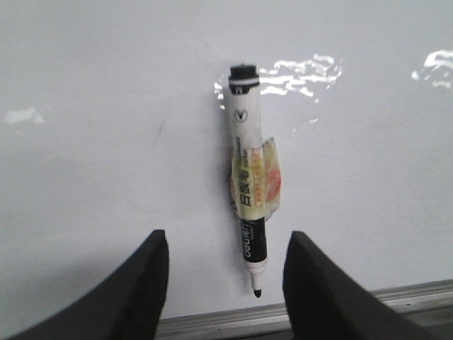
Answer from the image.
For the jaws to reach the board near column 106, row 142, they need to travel 2.6 in left, 0.4 in up and 3.5 in forward.
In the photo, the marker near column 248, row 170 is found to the right of the gripper.
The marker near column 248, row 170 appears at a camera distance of 7.1 in.
